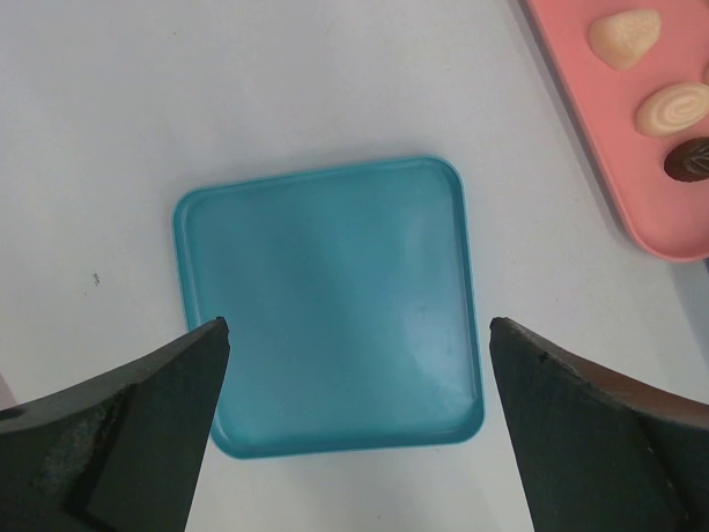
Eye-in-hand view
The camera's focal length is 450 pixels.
Is the spot at pixel 194,215 more than 20 centimetres from where the picture was taken? (Y/N)

Y

Is the gap between the camera and the spot at pixel 499,128 smaller than 50 centimetres? (Y/N)

Y

The spot at pixel 555,52 — depth?

Around 26.0 centimetres

camera to the spot at pixel 501,95 distance pls

Around 27.2 centimetres

what depth is the spot at pixel 237,180 at

Around 29.5 centimetres

Determine whether the spot at pixel 490,405 is positioned at a distance of less than 70 centimetres from the camera. (Y/N)

Y

